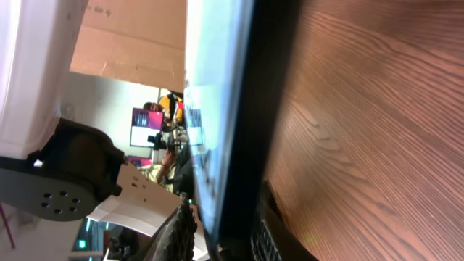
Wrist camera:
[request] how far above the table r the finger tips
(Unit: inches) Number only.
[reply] 9.5
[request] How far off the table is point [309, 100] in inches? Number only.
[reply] 0.0
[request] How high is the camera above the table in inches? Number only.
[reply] 10.9
